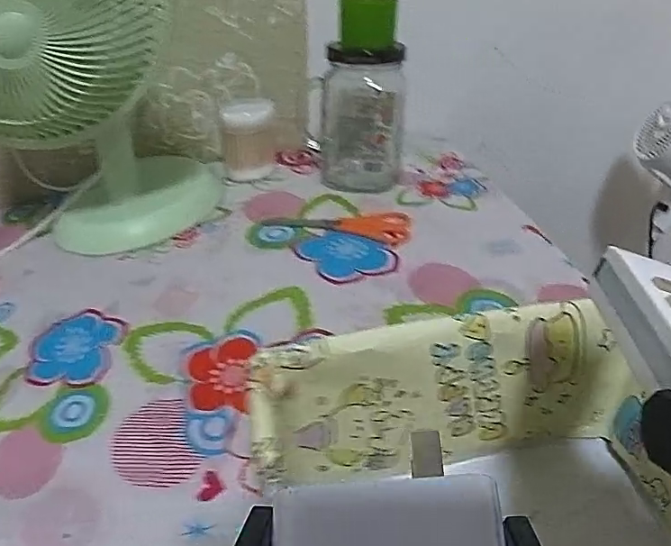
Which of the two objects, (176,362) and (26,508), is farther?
(176,362)

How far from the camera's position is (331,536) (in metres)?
0.092

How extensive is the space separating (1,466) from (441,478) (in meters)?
0.288

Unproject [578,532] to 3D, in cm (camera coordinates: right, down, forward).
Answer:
(11.0, 11.4, 21.2)

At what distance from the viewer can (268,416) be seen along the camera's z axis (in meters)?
0.174

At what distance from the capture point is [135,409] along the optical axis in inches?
12.08

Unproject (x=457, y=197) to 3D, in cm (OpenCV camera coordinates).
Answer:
(11.5, -7.4, 52.0)

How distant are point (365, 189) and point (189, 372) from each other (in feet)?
0.871

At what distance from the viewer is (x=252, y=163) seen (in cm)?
55.6

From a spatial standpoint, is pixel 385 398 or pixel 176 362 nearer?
pixel 385 398

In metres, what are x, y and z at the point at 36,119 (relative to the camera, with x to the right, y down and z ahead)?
(-0.219, -0.122, 0.357)

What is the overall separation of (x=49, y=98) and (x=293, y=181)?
0.875ft

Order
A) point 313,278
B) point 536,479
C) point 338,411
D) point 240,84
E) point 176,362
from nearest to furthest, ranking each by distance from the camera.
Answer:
point 338,411 < point 536,479 < point 176,362 < point 313,278 < point 240,84

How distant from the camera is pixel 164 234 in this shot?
46.8cm

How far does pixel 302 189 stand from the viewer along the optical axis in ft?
1.773

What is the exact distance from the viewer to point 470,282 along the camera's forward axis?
1.329 ft

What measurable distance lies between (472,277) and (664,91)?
0.542 m

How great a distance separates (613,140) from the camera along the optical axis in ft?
2.363

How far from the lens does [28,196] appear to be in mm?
571

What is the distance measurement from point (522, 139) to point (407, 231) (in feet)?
1.070

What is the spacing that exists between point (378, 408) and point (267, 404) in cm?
6.1

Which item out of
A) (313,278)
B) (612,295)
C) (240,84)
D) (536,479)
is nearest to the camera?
(612,295)

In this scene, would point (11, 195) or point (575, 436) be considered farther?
point (11, 195)
